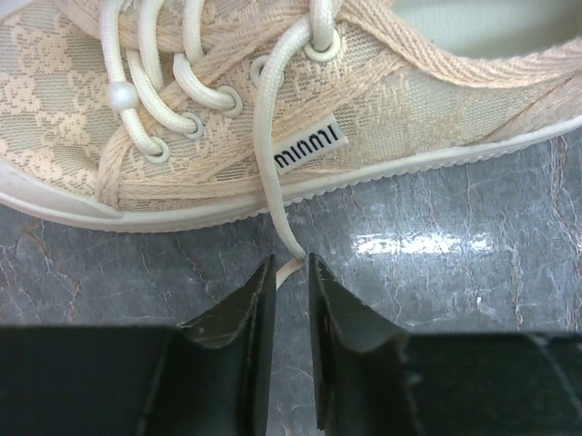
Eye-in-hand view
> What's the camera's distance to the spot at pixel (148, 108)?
About 0.105 m.
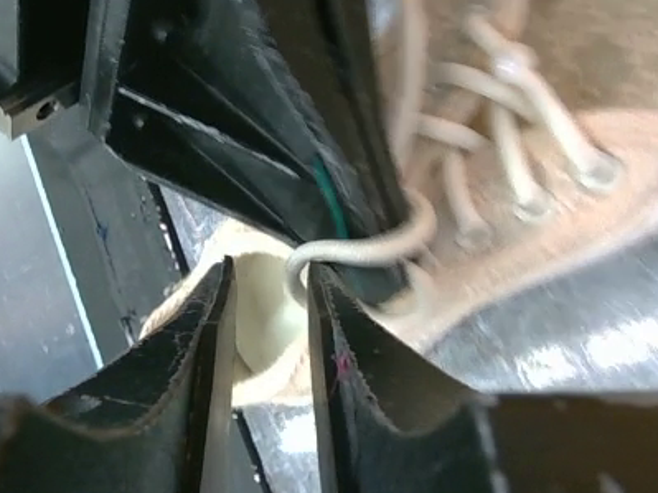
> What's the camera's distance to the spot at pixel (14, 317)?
About 0.512 m.
